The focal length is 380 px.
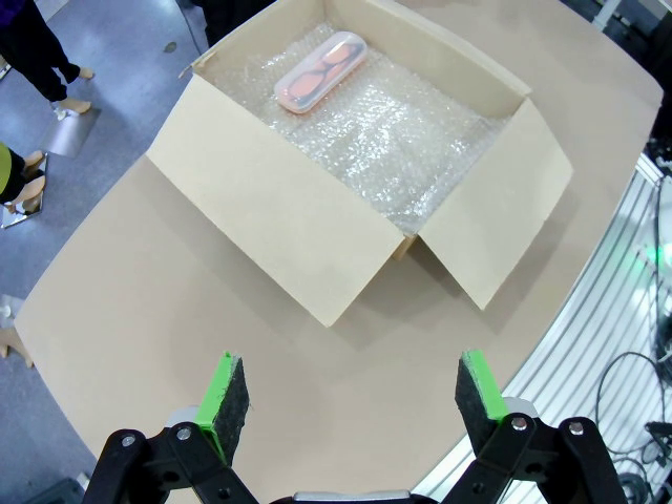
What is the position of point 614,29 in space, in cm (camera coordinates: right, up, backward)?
(183.1, 149.4, -166.6)

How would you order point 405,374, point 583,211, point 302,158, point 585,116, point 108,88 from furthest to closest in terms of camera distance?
point 108,88 > point 585,116 > point 583,211 > point 405,374 > point 302,158

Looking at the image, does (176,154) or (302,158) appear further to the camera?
(176,154)

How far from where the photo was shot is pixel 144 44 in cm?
184.5

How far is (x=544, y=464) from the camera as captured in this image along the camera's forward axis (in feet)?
0.279

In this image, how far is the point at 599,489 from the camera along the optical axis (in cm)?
6.2

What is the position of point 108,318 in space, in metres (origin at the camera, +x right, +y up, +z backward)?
(-0.318, -0.085, -0.463)

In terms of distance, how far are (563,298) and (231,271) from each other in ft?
1.454

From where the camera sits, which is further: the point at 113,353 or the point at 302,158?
the point at 113,353

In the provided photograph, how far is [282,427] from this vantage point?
0.426 m

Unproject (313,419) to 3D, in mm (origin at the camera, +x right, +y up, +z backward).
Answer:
(-27, -194, -428)

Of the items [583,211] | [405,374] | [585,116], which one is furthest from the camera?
[585,116]

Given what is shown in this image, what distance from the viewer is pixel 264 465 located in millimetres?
415

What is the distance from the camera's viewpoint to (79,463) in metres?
1.299

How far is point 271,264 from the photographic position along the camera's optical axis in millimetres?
412

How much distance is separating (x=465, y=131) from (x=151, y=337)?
0.515 m

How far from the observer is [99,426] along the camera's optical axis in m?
0.427

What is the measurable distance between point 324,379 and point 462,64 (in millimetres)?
444

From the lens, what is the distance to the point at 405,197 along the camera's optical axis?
477mm

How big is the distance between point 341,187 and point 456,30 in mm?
420

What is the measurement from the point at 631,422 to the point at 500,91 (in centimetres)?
65.9

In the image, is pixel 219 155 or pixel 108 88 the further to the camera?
pixel 108 88

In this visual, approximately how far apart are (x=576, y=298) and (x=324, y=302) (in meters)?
0.484
